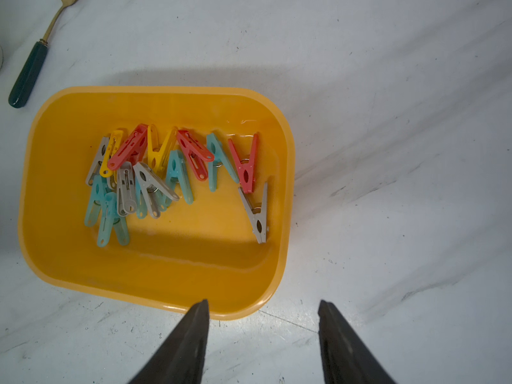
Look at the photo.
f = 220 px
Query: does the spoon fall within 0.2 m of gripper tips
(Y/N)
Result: N
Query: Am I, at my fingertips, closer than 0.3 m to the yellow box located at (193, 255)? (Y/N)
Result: Y
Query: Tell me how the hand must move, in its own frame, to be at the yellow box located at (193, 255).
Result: left 0.079 m, down 0.072 m, forward 0.116 m
